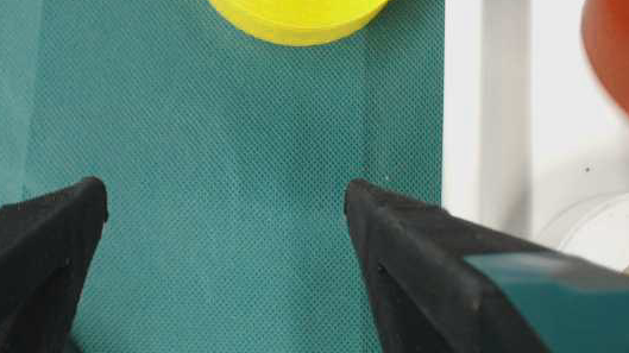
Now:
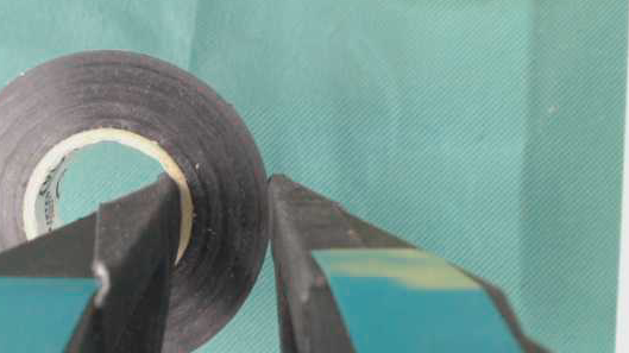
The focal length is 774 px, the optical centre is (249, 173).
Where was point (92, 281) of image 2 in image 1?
on the gripper
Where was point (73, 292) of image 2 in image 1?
on the gripper
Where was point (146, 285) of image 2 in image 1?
on the gripper
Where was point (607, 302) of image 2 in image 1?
out of view
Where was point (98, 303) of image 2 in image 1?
on the gripper
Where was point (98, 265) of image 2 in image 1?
on the gripper
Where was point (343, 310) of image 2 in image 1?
on the gripper
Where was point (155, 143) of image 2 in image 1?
moved
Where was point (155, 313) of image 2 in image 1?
on the gripper
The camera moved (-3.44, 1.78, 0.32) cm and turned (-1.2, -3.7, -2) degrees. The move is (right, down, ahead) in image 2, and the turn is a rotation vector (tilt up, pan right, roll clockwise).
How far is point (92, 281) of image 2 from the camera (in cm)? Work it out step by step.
Match in image 1: it moves with the camera, so can't triangulate
Depth: about 9.3 cm
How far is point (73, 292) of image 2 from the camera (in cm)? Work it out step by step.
Match in image 1: it moves with the camera, so can't triangulate
Depth: about 8.9 cm
